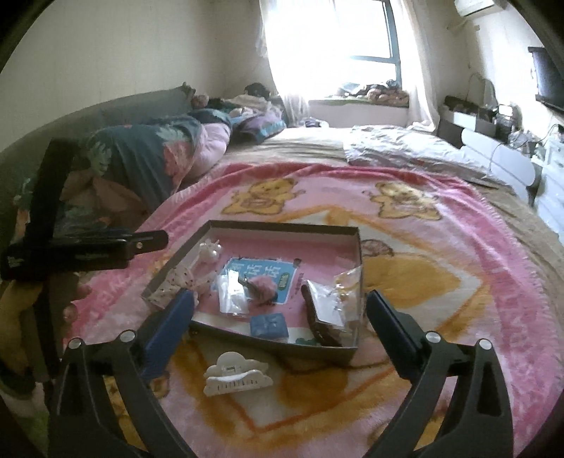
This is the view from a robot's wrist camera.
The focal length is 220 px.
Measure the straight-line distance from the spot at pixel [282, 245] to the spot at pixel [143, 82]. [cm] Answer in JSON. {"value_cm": 208.6}
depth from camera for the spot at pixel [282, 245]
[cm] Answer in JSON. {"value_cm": 39.5}
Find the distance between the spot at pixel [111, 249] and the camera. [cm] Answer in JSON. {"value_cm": 11.9}
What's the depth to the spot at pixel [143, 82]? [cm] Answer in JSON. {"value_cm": 132.1}
